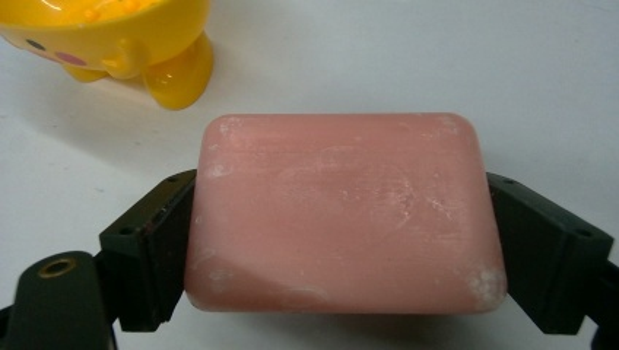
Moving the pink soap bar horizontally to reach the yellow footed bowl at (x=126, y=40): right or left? Left
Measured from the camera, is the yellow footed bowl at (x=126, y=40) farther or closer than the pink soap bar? Farther
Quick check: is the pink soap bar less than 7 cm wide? Yes
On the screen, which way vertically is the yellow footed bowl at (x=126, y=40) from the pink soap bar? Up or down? Up
